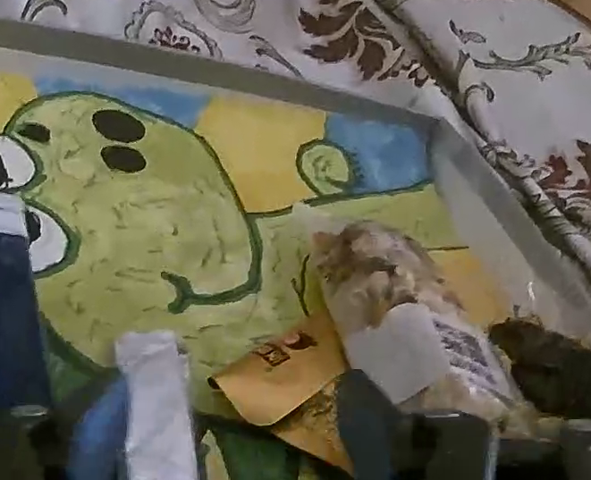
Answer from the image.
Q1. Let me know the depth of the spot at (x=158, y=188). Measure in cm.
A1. 28.1

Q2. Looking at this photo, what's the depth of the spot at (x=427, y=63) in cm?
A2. 48.8

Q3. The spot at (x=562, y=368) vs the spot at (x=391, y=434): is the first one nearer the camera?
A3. No.

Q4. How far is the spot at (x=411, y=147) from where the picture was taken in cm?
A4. 38.1

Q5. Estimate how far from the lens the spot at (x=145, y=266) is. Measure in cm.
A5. 24.1

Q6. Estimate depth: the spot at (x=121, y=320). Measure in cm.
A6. 21.6

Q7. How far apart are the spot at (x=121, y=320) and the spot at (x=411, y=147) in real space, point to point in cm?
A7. 22.2

